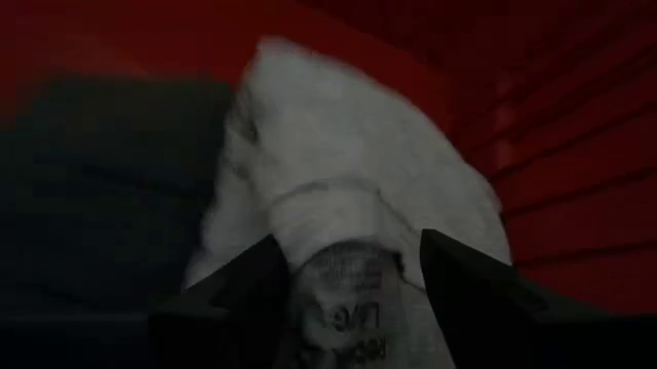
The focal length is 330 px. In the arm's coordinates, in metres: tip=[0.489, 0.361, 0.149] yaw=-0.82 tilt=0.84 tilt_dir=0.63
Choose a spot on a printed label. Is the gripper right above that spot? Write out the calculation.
Printed label: pixel (344, 287)
Spot straight below the gripper: (361, 245)
Gap right in the picture ≈ -0.009 m
Gap up in the picture ≈ -0.018 m
Picture right, in the arm's axes = (cos(yaw), sin(yaw)) = (cos(-0.82), sin(-0.82)) = (0.682, -0.731)
Picture up, in the arm's axes = (-sin(yaw), cos(yaw)) = (0.731, 0.682)
Move = gap right * picture right + gap up * picture up = -0.009 * (0.682, -0.731) + (-0.018) * (0.731, 0.682) = (-0.019, -0.006) m
Target = tip + move = (0.489, 0.361) + (-0.019, -0.006) = (0.470, 0.355) m
Distance to move = sqrt((-0.019)^2 + (-0.006)^2) = 0.01992 m
Lined up (within 0.02 m)? 0.01992 < 0.02, so yes
